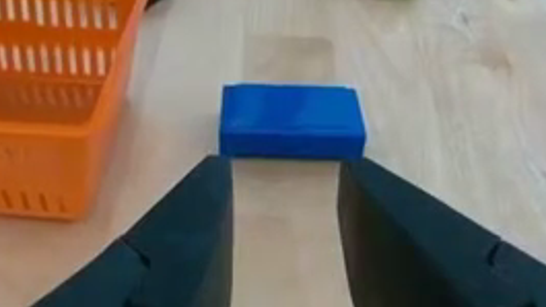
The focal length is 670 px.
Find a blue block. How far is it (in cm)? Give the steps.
Position in the image: (287, 120)
Endpoints: (221, 119), (363, 123)
Span in the image = sqrt((363 - 221)^2 + (123 - 119)^2) = 142 px
Physical span ≈ 6.1 cm
Depth = focal length * physical span / span in the image = 670 * 6.1 / 142 = 28.8 cm
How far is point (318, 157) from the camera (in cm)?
28.7
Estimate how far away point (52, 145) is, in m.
0.223
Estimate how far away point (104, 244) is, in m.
0.252
